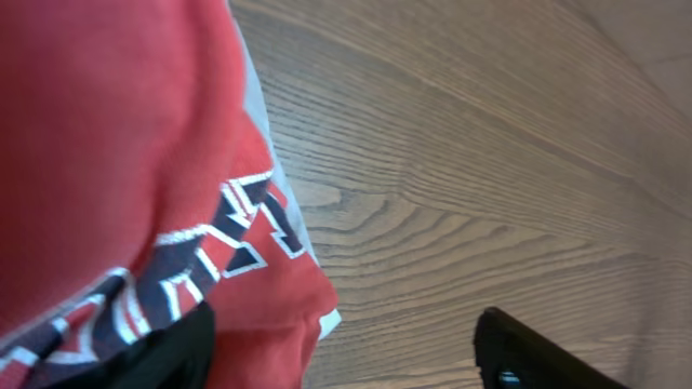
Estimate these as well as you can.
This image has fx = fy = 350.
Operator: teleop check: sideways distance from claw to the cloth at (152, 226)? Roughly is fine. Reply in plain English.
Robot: The horizontal offset in the image from the tool tip to the cloth is 80 mm to the left.
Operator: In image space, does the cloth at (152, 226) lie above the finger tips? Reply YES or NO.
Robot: YES.
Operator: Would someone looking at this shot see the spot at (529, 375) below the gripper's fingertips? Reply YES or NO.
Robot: YES.
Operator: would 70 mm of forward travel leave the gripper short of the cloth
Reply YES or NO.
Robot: NO
